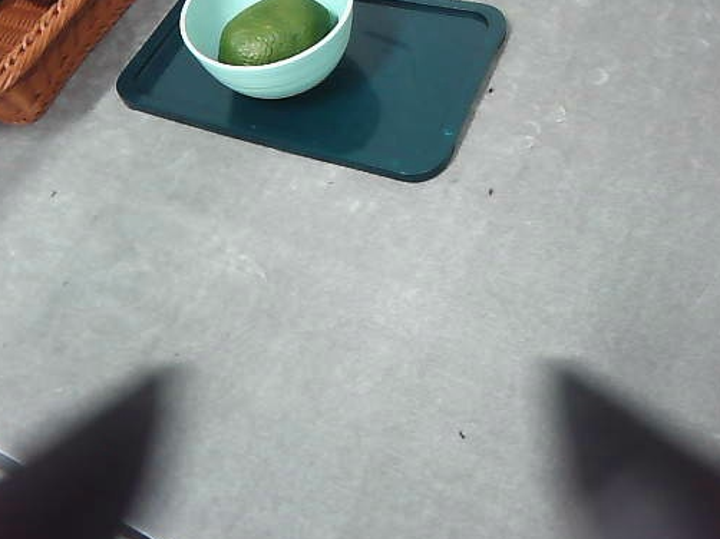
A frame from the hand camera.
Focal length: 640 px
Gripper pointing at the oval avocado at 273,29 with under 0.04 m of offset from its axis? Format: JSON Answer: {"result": false}
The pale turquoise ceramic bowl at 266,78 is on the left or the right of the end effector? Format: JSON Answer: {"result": "left"}
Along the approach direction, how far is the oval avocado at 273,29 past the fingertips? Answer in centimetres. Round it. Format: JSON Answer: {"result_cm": 35}
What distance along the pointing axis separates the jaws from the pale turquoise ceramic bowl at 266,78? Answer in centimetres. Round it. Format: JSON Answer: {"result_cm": 31}
